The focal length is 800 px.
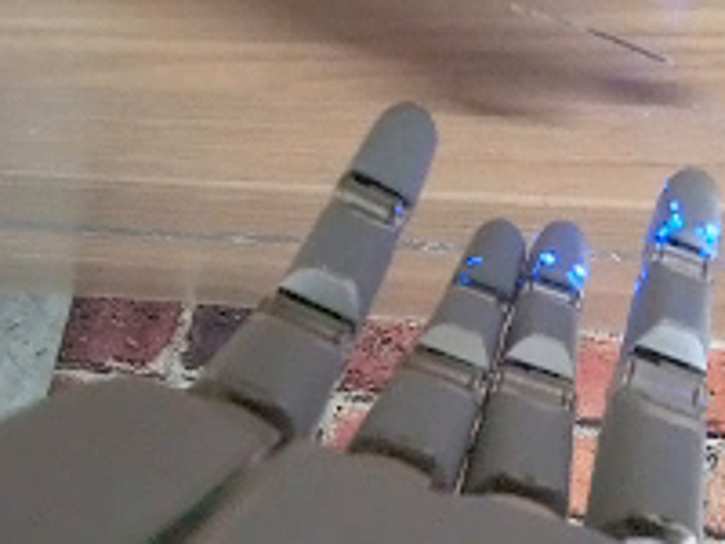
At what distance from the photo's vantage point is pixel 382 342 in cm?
67.0

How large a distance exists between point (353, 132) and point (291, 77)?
0.114 ft

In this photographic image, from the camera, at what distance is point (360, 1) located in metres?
0.171

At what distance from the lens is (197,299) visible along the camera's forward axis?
695mm

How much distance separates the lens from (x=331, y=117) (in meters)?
0.241

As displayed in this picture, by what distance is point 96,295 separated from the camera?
75.4 centimetres

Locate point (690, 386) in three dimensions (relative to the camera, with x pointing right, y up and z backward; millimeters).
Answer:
(52, -17, -120)

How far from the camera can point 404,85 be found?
0.207 m

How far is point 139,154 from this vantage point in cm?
31.1

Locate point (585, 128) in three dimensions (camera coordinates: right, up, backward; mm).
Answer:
(61, 36, -212)

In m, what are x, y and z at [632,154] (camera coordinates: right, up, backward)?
(0.078, 0.032, -0.223)

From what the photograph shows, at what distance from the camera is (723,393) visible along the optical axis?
0.552 m

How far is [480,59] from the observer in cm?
18.6
